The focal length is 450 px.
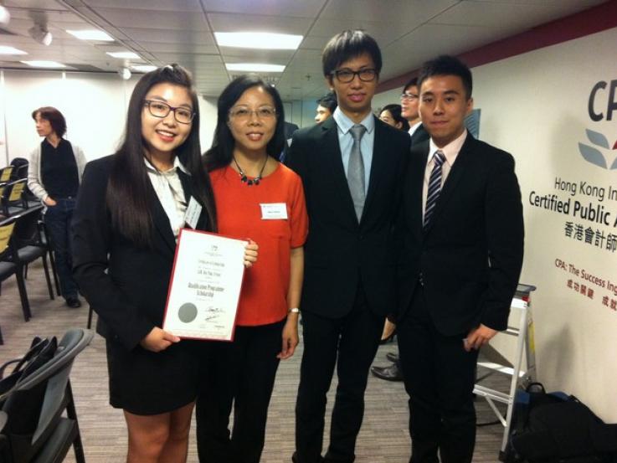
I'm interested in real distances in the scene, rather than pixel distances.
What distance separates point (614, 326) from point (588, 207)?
665mm

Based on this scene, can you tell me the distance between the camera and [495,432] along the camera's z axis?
103 inches

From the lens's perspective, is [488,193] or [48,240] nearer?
[488,193]

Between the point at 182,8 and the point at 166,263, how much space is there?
2772 mm

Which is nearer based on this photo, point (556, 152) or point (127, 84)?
point (556, 152)

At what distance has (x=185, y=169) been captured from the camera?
1.47 meters

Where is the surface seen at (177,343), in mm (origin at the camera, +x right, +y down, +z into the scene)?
(-409, 349, 1409)

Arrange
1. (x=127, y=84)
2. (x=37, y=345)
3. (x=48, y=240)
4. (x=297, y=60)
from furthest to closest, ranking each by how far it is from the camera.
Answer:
(x=127, y=84)
(x=297, y=60)
(x=48, y=240)
(x=37, y=345)

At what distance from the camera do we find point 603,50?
2.47 m

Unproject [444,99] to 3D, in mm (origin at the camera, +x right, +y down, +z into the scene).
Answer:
(534, -521, 1781)

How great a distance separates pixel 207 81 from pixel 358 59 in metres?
7.91

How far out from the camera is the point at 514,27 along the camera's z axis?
328 centimetres

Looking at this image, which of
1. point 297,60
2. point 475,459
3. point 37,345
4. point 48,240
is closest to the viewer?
point 37,345

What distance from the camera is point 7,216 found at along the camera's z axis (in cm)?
500

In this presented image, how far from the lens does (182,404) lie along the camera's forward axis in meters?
1.45

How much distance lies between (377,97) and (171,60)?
3550mm

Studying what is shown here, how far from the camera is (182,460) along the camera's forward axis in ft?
5.41

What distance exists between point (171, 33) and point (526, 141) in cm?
341

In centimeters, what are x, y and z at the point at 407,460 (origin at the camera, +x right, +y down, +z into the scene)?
(51, 118, 234)

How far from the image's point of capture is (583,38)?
265 cm

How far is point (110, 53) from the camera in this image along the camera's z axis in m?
6.39

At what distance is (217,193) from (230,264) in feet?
0.89

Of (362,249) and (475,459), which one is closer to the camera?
(362,249)
